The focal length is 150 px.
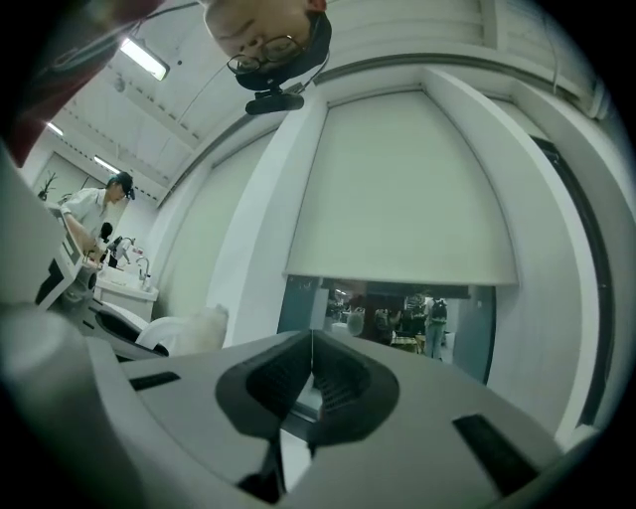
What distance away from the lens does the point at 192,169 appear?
1.99 m

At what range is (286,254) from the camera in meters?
0.56

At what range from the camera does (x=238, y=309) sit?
387 millimetres

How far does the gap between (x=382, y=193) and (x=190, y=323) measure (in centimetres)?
59.4

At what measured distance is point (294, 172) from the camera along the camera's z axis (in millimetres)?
599

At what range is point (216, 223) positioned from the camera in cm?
100.7

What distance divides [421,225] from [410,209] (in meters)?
0.07

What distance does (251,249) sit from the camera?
445 mm

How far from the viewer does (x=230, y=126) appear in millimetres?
1351

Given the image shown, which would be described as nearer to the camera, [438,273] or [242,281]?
[438,273]

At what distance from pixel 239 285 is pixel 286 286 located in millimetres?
188

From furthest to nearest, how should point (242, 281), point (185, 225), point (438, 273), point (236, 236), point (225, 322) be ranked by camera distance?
point (185, 225)
point (236, 236)
point (242, 281)
point (438, 273)
point (225, 322)

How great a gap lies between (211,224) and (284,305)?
0.97 metres

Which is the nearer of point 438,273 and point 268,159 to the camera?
point 438,273

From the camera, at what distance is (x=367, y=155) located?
58.5 cm

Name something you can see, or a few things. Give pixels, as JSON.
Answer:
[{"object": "person", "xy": [93, 224]}]

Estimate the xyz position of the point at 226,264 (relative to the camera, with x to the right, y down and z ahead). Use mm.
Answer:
(-309, 37, 479)

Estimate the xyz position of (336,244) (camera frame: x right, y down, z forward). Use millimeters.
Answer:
(70, -33, 490)
